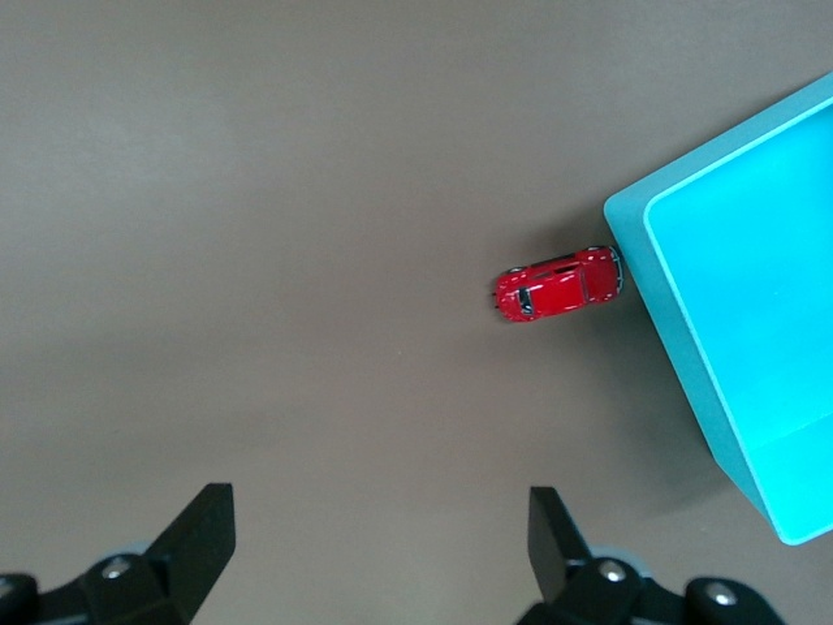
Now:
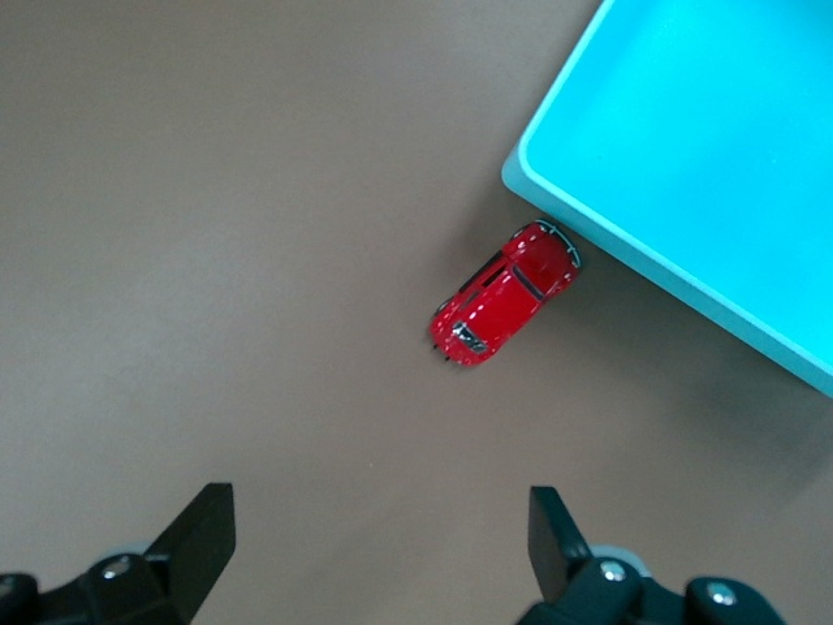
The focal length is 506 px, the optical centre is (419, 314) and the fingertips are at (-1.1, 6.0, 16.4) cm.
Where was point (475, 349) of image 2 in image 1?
[521, 311]
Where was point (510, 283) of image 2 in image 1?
[572, 280]
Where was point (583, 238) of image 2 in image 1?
[631, 276]
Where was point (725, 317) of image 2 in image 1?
[694, 375]
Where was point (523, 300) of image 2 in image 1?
[574, 295]
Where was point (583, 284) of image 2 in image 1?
[612, 306]
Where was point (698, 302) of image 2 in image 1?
[681, 357]
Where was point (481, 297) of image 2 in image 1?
[547, 279]
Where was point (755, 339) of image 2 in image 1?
[702, 399]
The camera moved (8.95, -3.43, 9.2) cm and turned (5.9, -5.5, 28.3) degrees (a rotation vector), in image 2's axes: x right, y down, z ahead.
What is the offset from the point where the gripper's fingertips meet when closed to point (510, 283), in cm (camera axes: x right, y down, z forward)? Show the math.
Same point in image 1: (572, 280)
Lens distortion: small
Without the rotation = (572, 280) rotated by (-5.9, 5.5, -28.3) degrees = (600, 248)
Parallax in x = 600 - 510 = 90 px
Pixels from centre = 600 - 419 = 181 px
Depth = (focal length * move right - pixels from centre * move ahead) / parallax = (506 * 8.95 - 181 * 9.2) / 90 = (4528.7 - 1665.2) / 90 = 2863.5 / 90 = 31.8 cm
Right of the camera = (x - centre x) * depth / focal length = (510 - 419) * 31.8 / 506 = 5.7 cm
Down from the camera = (y - centre y) * depth / focal length = (283 - 314) * 31.8 / 506 = -1.9 cm
From the fingertips = (right, down, depth) - fingertips = (5.7, -1.9, 31.8) - (-1.1, 6.0, 16.4) = (6.8, -7.9, 15.4) cm
Between the fingers? no
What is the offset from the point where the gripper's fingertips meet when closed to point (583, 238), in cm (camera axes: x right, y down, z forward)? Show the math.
Same point in image 1: (631, 276)
Lens distortion: small
Without the rotation = (631, 276) rotated by (-5.9, 5.5, -28.3) degrees = (653, 215)
Parallax in x = 653 - 583 = 70 px
Pixels from centre = 653 - 419 = 234 px
Depth = (focal length * move right - pixels from centre * move ahead) / parallax = (506 * 8.95 - 234 * 9.2) / 70 = (4528.7 - 2152.8) / 70 = 2375.9 / 70 = 33.9 cm
Right of the camera = (x - centre x) * depth / focal length = (583 - 419) * 33.9 / 506 = 11.0 cm
Down from the camera = (y - centre y) * depth / focal length = (238 - 314) * 33.9 / 506 = -5.1 cm
From the fingertips = (right, down, depth) - fingertips = (11.0, -5.1, 33.9) - (-1.1, 6.0, 16.4) = (12.1, -11.1, 17.5) cm
Between the fingers? no
